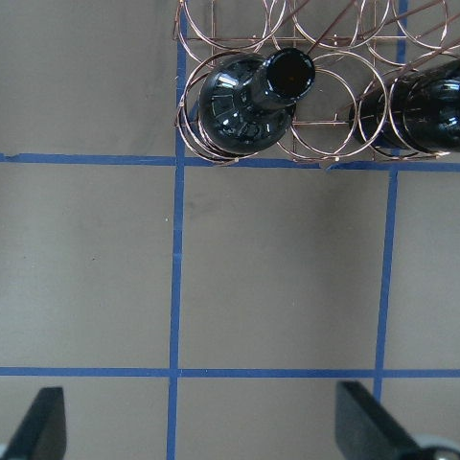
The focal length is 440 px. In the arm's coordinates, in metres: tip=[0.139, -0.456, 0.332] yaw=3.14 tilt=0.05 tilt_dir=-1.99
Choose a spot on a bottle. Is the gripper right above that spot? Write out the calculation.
Bottle: at (428, 103)
Spot straight below the gripper: (170, 269)
Offset right in the image ≈ 0.197 m
Offset up in the image ≈ 0.144 m
Image right, in the arm's axes = (cos(yaw), sin(yaw)) = (cos(3.14), sin(3.14)) = (-1.000, 0.002)
Image up, in the arm's axes = (-sin(yaw), cos(yaw)) = (-0.002, -1.000)
Move = offset right * image right + offset up * image up = 0.197 * (-1.000, 0.002) + 0.144 * (-0.002, -1.000) = (-0.197, -0.144) m
Goal = tip + move = (0.139, -0.456) + (-0.197, -0.144) = (-0.058, -0.600) m
Length of the move = sqrt((-0.197)^2 + (-0.144)^2) = 0.244 m
Lined up (within 0.02 m)? 0.244 >= 0.02, so no
